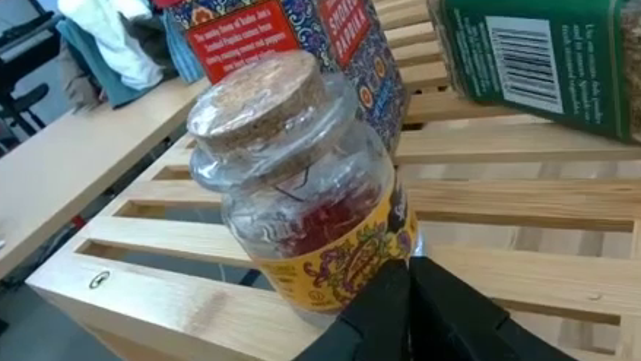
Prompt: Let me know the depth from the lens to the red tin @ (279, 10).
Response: Around 5.4 in.

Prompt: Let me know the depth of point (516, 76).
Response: Around 5.9 in.

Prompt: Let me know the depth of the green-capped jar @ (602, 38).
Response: Around 4.5 in.

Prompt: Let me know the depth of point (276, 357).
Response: Around 4.5 in.

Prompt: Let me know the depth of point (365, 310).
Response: Around 3.0 in.

